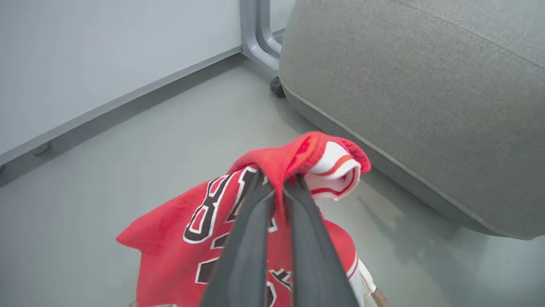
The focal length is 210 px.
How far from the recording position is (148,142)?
0.49 meters

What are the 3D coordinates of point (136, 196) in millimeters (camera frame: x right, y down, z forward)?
(-277, 101, 412)

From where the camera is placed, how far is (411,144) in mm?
341

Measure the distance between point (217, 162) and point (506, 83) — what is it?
1.598 feet

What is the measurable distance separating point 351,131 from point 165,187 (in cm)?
39.6

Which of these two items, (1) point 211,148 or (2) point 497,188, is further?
(1) point 211,148

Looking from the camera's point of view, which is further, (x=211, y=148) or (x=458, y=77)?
(x=211, y=148)

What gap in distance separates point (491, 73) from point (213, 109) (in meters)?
0.54

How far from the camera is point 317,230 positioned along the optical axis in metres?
0.07

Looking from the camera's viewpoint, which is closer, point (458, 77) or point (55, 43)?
point (458, 77)

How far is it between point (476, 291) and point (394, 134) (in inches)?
13.56

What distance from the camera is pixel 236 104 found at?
23.31 inches

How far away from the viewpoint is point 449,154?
306 mm

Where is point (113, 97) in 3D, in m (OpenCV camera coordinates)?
(-0.359, -0.108, 0.452)

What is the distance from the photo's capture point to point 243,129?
1.772ft

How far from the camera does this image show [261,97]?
62.0 centimetres

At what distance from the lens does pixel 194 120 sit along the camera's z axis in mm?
542
